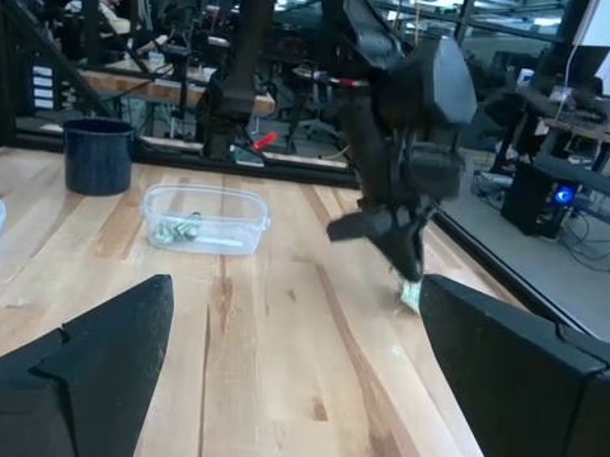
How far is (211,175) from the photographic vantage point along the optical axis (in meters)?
0.70

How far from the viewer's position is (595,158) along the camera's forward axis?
3271 mm

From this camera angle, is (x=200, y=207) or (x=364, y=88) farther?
(x=200, y=207)

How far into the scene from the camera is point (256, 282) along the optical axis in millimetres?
430

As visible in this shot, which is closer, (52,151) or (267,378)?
(267,378)

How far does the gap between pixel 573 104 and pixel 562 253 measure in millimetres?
1154

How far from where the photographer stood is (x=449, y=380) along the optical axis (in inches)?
3.85

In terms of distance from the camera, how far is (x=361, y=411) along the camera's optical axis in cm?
30.3

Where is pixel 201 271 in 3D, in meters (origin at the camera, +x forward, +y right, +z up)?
(0.428, -0.109, -0.045)

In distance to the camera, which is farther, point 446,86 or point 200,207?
point 200,207

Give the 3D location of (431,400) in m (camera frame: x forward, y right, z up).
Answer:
(0.328, 0.096, -0.132)

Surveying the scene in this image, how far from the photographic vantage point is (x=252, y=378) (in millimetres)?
308

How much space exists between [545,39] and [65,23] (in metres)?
4.03

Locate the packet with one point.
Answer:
(411, 296)

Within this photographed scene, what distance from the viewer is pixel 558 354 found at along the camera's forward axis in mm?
69

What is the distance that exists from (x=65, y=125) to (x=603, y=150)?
3.65 meters

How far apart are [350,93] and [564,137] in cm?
353.9

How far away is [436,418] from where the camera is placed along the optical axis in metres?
0.31
